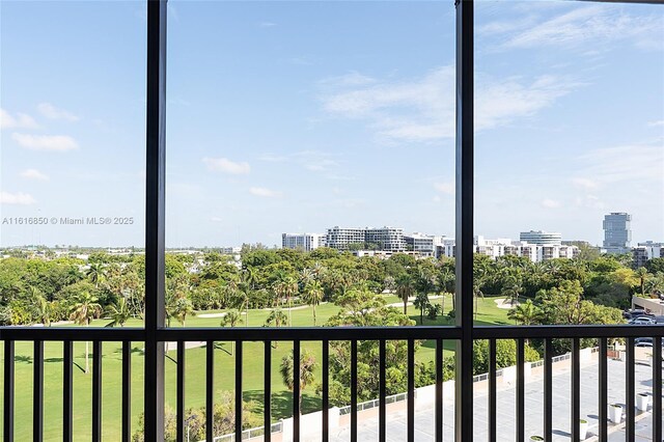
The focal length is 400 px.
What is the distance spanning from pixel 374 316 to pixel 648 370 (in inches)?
52.7

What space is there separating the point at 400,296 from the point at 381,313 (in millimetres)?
126

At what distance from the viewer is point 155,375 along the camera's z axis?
1.69 m

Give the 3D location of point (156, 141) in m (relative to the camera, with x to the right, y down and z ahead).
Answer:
(-0.75, -0.34, 1.70)

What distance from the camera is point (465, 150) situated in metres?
1.76

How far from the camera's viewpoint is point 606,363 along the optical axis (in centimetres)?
180

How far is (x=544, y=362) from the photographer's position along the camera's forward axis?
1794 mm

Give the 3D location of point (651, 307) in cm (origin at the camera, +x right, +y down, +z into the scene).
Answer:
(158, 43, 197)

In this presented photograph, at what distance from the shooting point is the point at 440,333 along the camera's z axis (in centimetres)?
173

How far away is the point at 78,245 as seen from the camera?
1836 mm

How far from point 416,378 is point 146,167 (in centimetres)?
153

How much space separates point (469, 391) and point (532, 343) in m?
0.43

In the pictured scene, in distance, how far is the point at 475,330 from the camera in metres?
1.74

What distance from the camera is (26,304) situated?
5.98 feet

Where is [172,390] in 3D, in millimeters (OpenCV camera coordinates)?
(-712, 758, 1775)

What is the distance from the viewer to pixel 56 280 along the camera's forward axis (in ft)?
6.03

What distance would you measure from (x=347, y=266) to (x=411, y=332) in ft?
1.38

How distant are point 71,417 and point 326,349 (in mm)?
1155
